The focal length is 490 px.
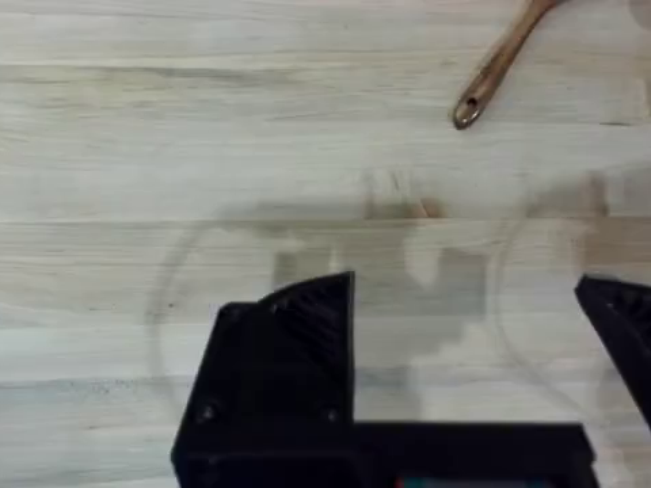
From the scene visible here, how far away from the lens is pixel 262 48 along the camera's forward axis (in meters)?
0.463

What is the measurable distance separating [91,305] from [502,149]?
1.329 ft

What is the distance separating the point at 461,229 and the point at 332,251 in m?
0.125

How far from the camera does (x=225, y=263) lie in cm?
45.7

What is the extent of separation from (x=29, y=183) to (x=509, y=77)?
45.2 centimetres

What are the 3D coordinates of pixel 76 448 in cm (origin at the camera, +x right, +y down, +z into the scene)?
(-21.9, 18.1, 45.0)

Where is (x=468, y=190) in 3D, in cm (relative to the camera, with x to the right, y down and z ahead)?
(13.7, -5.1, 46.4)

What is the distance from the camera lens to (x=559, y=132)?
0.469 metres

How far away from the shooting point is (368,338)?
18.02 inches

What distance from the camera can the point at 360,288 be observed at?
458 millimetres

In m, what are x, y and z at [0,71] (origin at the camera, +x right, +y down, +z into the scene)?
(-0.285, -0.152, 0.456)

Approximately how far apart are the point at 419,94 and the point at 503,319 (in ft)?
0.752

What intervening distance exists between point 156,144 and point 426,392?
33.7cm

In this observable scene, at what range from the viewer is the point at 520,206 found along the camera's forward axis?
465 mm

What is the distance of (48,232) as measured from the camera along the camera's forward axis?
0.454 m

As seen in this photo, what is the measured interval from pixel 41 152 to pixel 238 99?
0.179m

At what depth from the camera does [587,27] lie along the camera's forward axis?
472 mm

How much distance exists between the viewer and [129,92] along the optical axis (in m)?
0.459
